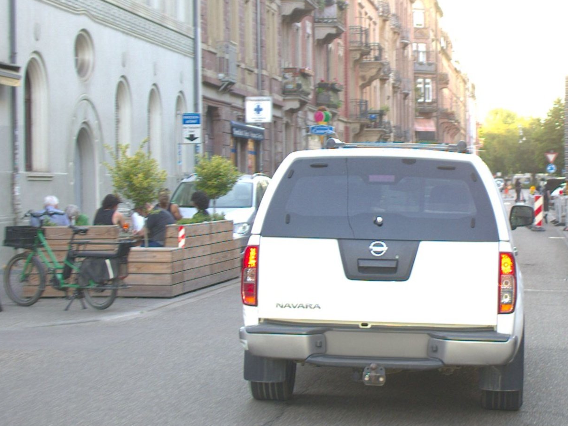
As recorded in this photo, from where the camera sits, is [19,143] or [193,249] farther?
[19,143]

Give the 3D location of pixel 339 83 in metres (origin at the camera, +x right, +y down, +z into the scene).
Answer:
(2.29, -5.31, 66.16)

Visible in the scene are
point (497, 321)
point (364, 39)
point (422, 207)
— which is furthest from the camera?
point (364, 39)

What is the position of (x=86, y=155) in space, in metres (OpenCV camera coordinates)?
(-3.76, -1.10, 30.65)

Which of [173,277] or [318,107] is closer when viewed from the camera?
[173,277]

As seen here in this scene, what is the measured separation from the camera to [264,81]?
5085 centimetres

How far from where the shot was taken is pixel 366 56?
3071 inches

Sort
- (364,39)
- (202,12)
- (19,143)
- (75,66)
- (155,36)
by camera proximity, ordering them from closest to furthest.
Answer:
(19,143) → (75,66) → (155,36) → (202,12) → (364,39)

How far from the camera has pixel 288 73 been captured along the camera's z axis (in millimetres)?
54193

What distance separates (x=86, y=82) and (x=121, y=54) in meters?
2.79

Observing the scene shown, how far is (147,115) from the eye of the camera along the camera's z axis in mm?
35434

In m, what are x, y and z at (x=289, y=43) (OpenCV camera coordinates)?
(0.17, -5.77, 54.95)

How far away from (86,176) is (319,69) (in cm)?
2740

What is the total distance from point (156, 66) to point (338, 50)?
110ft

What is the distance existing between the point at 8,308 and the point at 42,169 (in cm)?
947

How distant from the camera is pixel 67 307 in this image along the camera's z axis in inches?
724

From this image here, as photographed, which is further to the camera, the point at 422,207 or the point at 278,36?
the point at 278,36

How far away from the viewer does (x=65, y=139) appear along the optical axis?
1154 inches

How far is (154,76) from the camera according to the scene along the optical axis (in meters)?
36.3

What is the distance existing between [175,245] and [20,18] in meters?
7.79

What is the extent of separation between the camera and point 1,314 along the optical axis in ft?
58.0

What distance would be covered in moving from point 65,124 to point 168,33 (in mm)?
8521

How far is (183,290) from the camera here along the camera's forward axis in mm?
20371
